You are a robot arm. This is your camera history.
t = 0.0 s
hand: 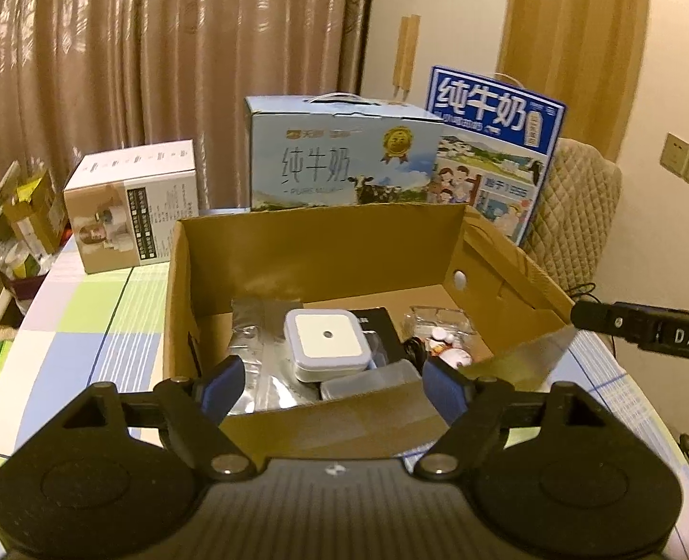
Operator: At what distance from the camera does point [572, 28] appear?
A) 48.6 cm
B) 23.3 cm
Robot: A) 48.6 cm
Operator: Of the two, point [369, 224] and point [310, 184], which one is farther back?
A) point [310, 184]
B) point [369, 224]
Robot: A) point [310, 184]
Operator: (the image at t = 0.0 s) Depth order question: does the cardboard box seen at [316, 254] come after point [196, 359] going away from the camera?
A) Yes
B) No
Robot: A) Yes
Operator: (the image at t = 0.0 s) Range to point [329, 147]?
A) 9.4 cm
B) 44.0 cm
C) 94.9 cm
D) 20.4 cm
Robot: B) 44.0 cm
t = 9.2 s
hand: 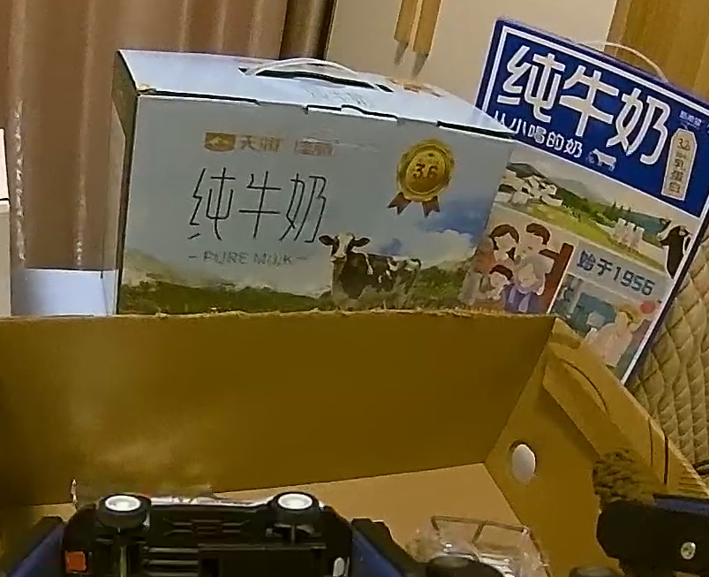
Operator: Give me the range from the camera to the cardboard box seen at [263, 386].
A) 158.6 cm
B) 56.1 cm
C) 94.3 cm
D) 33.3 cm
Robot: D) 33.3 cm
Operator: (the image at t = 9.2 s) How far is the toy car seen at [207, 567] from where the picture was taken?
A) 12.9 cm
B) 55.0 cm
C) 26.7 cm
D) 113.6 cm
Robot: A) 12.9 cm
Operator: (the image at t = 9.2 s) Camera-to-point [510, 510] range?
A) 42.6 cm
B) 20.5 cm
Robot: A) 42.6 cm
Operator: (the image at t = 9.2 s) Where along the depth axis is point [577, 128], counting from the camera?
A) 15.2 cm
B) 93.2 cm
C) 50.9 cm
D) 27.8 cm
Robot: C) 50.9 cm
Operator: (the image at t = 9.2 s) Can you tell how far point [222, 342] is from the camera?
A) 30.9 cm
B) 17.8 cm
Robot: A) 30.9 cm
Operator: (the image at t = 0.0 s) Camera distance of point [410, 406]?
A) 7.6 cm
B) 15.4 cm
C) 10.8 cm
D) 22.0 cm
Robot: D) 22.0 cm
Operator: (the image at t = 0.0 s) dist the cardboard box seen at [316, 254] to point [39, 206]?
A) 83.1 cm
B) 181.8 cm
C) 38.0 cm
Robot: A) 83.1 cm
